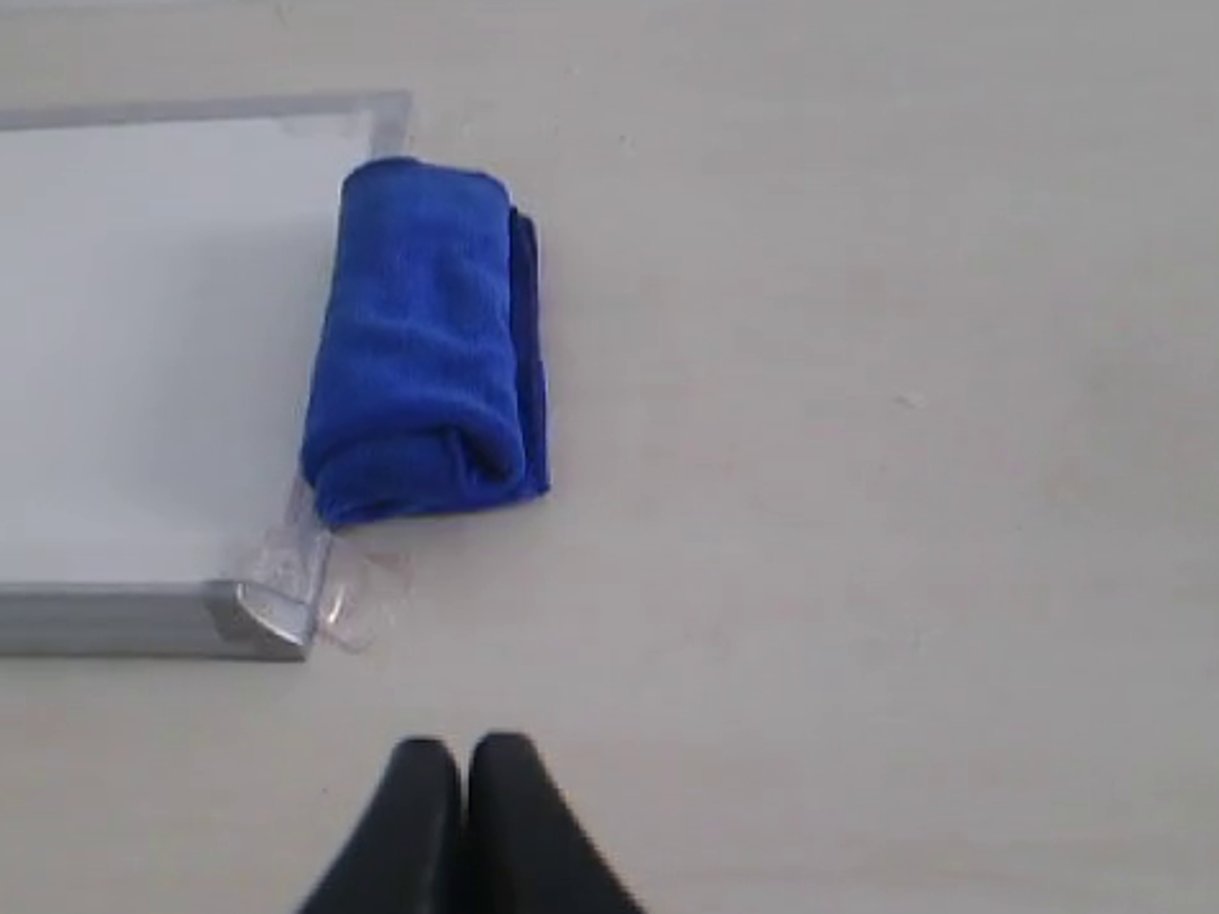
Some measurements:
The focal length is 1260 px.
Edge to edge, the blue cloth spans 79 millimetres.
